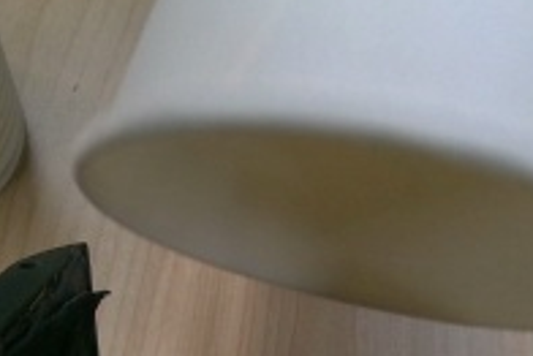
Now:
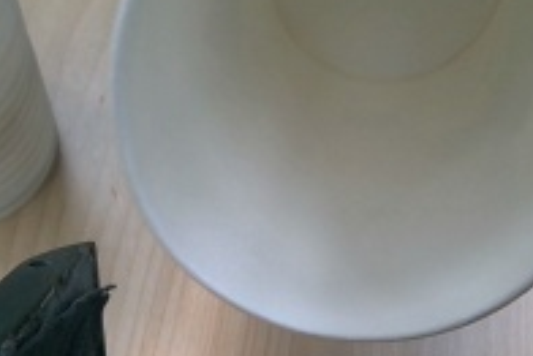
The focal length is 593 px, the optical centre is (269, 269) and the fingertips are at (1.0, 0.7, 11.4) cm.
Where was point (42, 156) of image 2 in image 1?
[8, 149]
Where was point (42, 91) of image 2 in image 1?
[7, 77]
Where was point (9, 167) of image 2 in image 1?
out of view
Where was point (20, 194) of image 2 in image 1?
out of view
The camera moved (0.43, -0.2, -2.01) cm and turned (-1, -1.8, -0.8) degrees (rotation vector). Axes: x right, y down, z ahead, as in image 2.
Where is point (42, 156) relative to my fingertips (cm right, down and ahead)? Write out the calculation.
Match in image 1: (8, 149)
Lens distortion: small
Without the rotation = (8, 149) rotated by (1, 1.8, 0.8) degrees = (31, 136)
Parallax in y = 136 - 156 = -20 px
Pixels from centre = 136 - 269 = -133 px
Depth = (focal length * move down - pixels from centre * move ahead) / parallax = (593 * (-0.2) - (-133) * (-2.01)) / (-20) = (-118.6 - 267.33) / (-20) = -385.93 / (-20) = 19.3 cm
Right of the camera = (x - centre x) * depth / focal length = (42 - 269) * 19.3 / 593 = -7.4 cm
Down from the camera = (y - centre y) * depth / focal length = (156 - 269) * 19.3 / 593 = -3.7 cm
Offset = (right, down, depth) - fingertips = (-7.4, -3.7, 19.3) - (1.0, 0.7, 11.4) = (-8.4, -4.4, 7.9) cm
Between the fingers? no
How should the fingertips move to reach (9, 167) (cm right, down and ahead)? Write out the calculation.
Match in image 1: out of view, so can't triangulate
Depth ~ 18.5 cm
Right of the camera = (x - centre x) * depth / focal length = (9 - 269) * 18.5 / 593 = -8.1 cm
Down from the camera = (y - centre y) * depth / focal length = (167 - 269) * 18.5 / 593 = -3.2 cm
Offset = (right, down, depth) - fingertips = (-8.1, -3.2, 18.5) - (1.0, 0.7, 11.4) = (-9.1, -3.9, 7.1) cm
Between the fingers? no
